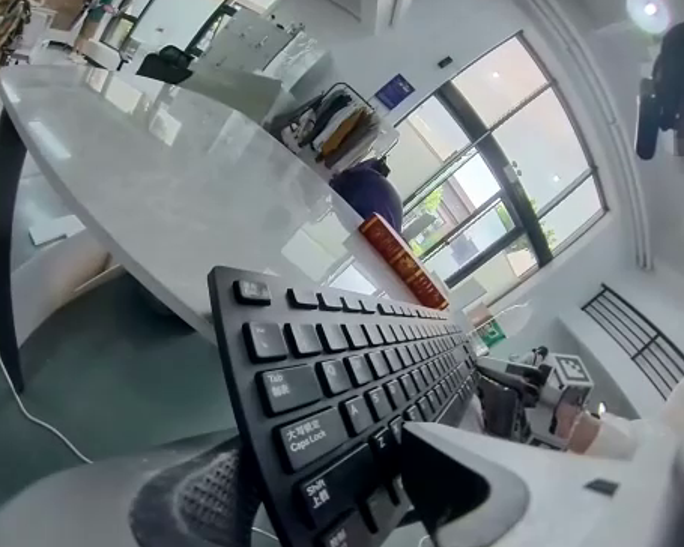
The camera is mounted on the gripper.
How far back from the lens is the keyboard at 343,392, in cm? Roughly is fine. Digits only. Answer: 10
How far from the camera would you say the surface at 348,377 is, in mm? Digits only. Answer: 106
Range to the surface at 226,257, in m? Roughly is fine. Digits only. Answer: 0.13
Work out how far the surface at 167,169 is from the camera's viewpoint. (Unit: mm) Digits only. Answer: 143
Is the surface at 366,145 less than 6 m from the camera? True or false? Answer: True.
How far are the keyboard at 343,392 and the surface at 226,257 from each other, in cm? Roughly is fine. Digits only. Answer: 10
